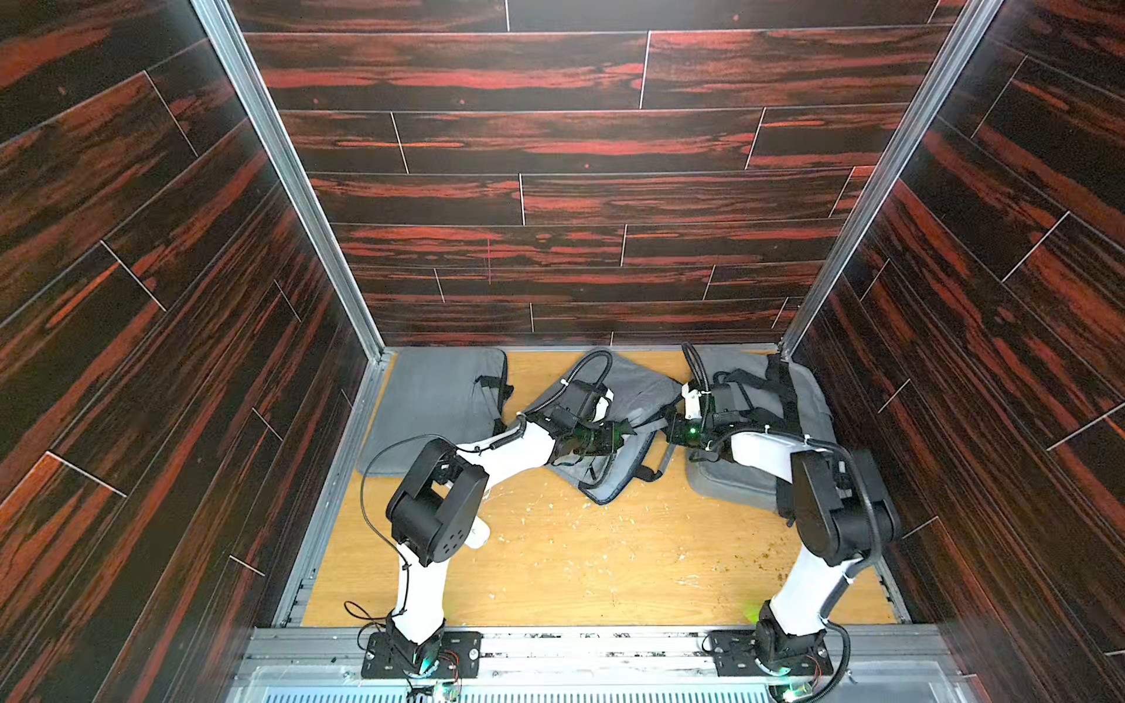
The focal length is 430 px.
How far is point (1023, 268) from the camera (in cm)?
61.2
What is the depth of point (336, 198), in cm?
90.4
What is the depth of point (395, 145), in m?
0.82
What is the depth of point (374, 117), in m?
0.79
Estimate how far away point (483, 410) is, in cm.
105.9
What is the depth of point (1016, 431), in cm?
62.6
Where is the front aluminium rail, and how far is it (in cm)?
(525, 665), 74.9 cm
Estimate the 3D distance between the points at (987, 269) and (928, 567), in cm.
52.4
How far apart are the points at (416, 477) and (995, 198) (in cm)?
93.5
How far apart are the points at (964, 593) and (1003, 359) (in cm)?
39.1
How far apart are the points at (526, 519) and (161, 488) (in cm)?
58.9
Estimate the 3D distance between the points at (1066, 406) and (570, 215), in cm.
83.8
